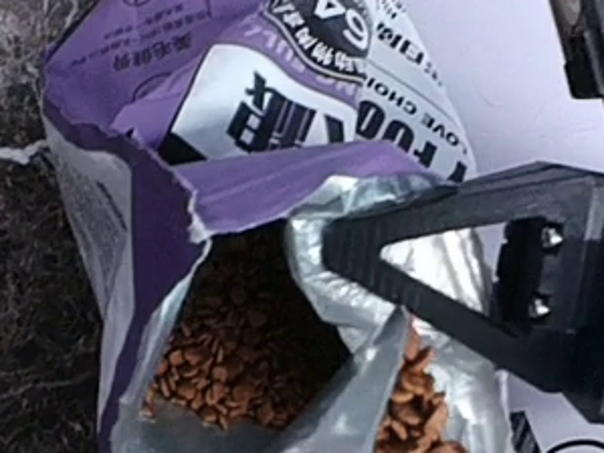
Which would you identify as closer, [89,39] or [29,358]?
[29,358]

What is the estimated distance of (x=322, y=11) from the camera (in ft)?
0.834

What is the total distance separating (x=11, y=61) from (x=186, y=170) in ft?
0.608

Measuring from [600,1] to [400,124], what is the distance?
0.390ft

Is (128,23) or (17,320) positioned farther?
(128,23)

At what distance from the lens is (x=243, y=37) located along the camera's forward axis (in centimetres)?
22.9

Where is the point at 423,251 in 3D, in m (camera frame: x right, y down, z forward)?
(0.037, 0.008, 0.208)

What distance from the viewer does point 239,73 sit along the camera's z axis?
222 millimetres

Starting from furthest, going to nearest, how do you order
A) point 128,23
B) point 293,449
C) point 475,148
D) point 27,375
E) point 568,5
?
point 475,148
point 128,23
point 27,375
point 568,5
point 293,449

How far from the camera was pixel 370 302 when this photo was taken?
20.5cm

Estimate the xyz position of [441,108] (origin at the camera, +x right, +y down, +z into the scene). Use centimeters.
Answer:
(6.3, -5.5, 31.3)

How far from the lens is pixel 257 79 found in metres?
0.225

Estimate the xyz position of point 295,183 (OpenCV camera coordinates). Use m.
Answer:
(-0.001, -0.010, 0.164)

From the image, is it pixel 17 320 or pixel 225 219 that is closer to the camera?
pixel 225 219

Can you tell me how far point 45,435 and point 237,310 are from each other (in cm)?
10.3

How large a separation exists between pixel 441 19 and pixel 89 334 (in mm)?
560

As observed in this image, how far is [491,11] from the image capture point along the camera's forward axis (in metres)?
0.688

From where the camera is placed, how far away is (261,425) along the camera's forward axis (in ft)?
0.978

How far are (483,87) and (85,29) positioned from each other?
0.506m

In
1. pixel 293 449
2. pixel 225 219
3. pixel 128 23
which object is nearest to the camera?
pixel 293 449

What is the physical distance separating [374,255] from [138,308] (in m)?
0.074

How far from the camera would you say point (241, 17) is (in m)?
0.245

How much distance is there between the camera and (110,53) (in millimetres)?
270
